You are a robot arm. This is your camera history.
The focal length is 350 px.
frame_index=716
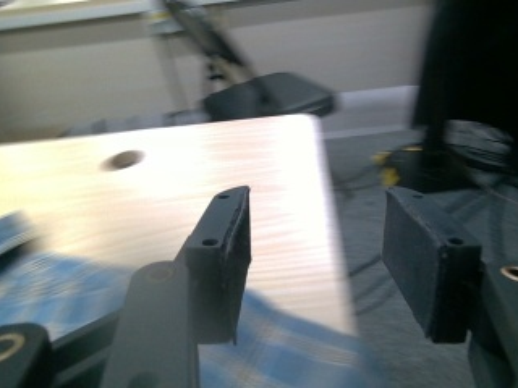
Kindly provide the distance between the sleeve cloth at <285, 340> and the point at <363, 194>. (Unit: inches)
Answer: 49.7 inches
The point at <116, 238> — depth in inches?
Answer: 13.5 inches
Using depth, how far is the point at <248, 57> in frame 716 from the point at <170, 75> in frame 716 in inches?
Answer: 13.7 inches
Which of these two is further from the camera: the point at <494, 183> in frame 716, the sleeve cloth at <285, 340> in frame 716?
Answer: The point at <494, 183> in frame 716
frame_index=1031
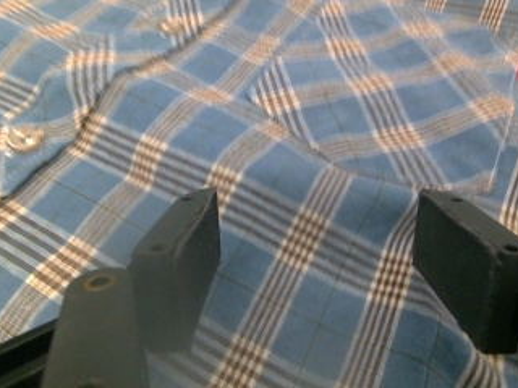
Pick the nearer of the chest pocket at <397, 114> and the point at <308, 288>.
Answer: The point at <308, 288>
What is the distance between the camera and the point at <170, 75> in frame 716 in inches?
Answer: 61.6 inches
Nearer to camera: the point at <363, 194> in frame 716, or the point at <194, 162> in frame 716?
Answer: The point at <194, 162> in frame 716
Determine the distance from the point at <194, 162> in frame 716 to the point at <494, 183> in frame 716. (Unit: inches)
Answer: 53.5 inches
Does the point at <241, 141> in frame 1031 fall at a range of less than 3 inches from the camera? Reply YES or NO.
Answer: NO
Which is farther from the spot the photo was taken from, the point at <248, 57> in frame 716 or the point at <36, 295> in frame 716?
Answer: The point at <248, 57> in frame 716
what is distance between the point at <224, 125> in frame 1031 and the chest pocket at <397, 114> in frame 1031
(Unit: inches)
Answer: 3.4 inches
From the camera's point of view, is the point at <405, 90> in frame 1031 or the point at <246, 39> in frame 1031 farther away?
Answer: The point at <246, 39> in frame 1031
